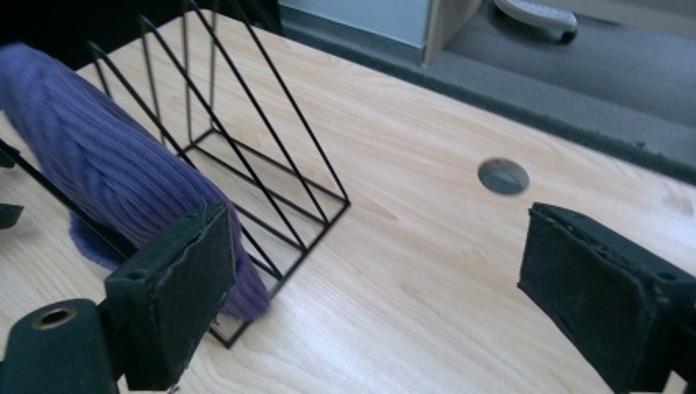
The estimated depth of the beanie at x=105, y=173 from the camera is 0.17 metres.
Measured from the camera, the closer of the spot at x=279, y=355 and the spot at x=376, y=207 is the spot at x=279, y=355.
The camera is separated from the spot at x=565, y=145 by 0.37 metres.
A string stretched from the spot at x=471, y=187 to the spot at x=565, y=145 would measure 0.12 metres.
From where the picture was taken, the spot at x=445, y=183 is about 0.35 metres away.
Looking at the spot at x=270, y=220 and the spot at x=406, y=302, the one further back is the spot at x=270, y=220.
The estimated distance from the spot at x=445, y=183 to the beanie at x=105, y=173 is 0.28 metres.
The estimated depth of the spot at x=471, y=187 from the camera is 0.35 metres.
